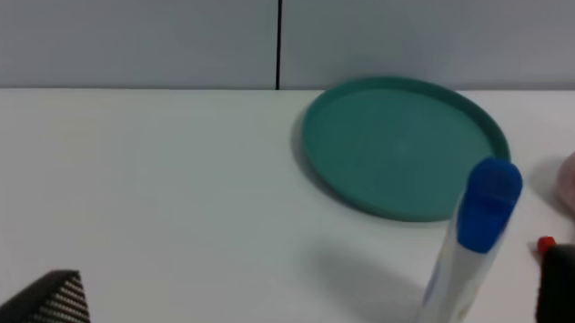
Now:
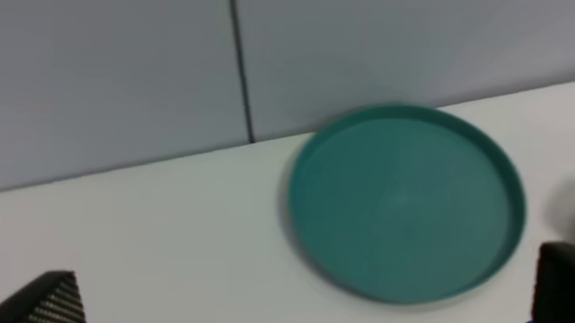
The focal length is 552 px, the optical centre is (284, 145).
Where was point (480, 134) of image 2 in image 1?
[476, 108]
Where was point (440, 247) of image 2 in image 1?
[428, 180]
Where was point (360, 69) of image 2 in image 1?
[380, 38]
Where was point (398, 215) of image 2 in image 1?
[395, 154]
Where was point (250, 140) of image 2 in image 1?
[276, 87]
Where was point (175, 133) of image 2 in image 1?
[214, 66]
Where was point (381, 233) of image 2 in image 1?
[378, 163]
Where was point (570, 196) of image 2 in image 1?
[549, 169]
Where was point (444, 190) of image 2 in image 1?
[438, 144]
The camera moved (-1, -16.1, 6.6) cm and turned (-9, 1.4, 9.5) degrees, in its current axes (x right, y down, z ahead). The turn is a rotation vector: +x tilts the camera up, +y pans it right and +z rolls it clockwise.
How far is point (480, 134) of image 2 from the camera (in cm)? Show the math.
Same point in image 1: (476, 108)
Lens distortion: small
With the camera's turn undone = (476, 108) rotated by (9, -1.4, -9.5) degrees = (450, -11)
Parallax in y = -11 - 134 = -145 px
Pixels from centre = -11 - 145 = -156 px
Depth = (focal length · move down - pixels from centre · move ahead) / parallax = (552 · (-16.1) - (-156) · 6.6) / (-145) = (-8887.2 - (-1029.6)) / (-145) = -7857.6 / (-145) = 54.2 cm
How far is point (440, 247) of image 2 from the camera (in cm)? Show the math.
Same point in image 1: (428, 180)
Lens distortion: small
With the camera's turn undone = (428, 180) rotated by (9, -1.4, -9.5) degrees = (411, 70)
Parallax in y = 70 - 247 = -177 px
Pixels from centre = 70 - 145 = -75 px
Depth = (focal length · move down - pixels from centre · move ahead) / parallax = (552 · (-16.1) - (-75) · 6.6) / (-177) = (-8887.2 - (-495)) / (-177) = -8392.2 / (-177) = 47.4 cm
